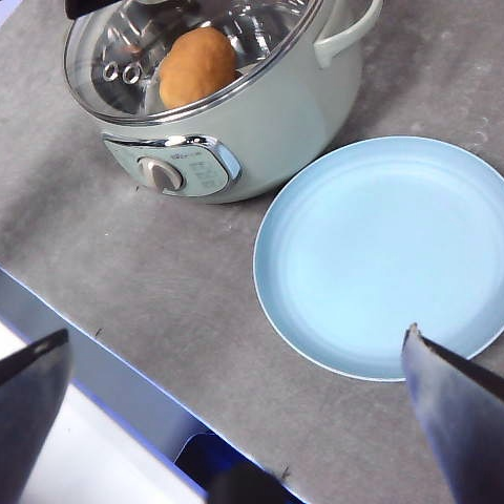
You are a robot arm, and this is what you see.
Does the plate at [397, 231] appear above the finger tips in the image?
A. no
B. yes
B.
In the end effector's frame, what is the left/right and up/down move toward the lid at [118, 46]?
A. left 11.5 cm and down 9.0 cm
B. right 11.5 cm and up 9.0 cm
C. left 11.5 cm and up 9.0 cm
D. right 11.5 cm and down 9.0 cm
C.
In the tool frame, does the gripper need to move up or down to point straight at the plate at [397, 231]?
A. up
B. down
B.
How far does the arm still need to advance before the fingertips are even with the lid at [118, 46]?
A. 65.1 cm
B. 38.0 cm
B.
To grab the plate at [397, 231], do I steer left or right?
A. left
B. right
B.
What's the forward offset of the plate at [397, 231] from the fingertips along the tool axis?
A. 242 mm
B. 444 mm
A.
